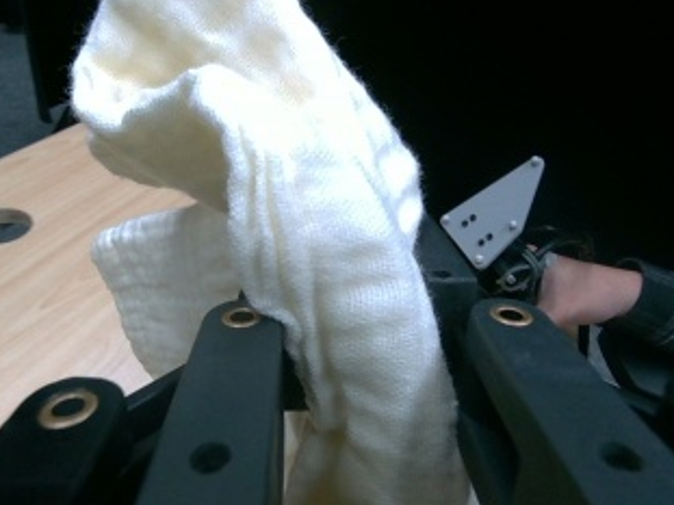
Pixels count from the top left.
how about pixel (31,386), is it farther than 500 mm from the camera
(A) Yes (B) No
B
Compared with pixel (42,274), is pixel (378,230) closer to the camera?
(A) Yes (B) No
A
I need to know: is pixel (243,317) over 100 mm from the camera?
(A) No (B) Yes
A
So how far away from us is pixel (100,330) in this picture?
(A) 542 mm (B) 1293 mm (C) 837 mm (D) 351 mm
D
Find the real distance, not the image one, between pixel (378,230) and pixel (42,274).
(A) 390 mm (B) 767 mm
A
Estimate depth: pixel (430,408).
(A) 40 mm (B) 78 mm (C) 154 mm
B
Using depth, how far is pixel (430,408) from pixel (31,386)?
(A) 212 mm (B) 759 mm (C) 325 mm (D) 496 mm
C
